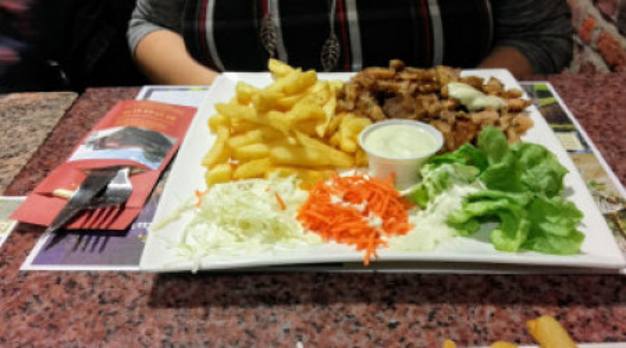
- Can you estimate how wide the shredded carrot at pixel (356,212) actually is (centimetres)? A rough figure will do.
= 7
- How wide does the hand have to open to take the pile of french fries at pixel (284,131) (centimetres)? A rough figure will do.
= 12
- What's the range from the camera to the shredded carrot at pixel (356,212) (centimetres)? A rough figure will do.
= 49
